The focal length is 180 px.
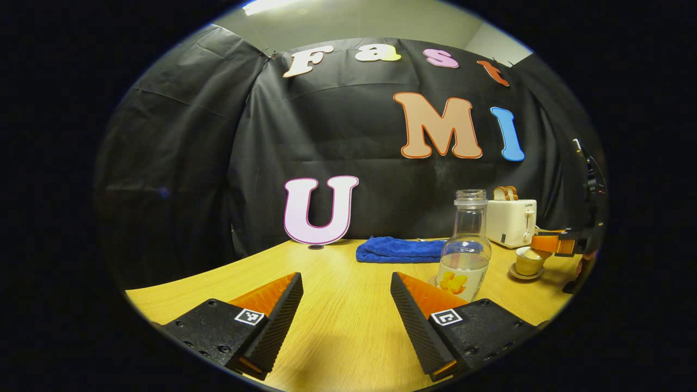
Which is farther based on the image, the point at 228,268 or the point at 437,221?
the point at 437,221

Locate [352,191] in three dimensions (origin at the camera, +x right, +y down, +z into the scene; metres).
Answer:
(0.012, -0.034, 0.723)

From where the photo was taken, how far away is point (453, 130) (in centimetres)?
58.9

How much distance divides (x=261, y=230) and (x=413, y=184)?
26.77 inches

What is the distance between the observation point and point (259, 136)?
0.726 m

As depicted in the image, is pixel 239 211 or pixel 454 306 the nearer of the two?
pixel 454 306

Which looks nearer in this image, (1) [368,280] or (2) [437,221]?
(1) [368,280]

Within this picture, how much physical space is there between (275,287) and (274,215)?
0.670 meters

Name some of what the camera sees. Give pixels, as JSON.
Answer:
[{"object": "ceiling light strip", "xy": [267, 5]}]

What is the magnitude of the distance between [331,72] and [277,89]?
0.330 meters

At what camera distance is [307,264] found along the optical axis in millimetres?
415

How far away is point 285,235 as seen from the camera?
2.329 feet

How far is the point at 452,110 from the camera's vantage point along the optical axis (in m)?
0.575

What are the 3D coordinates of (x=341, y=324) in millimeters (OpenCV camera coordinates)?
(-11, 187, 174)

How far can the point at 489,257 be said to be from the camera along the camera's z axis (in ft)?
0.417

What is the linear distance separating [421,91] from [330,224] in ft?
2.546

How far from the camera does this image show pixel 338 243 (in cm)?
65.6

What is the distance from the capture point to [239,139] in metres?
0.692
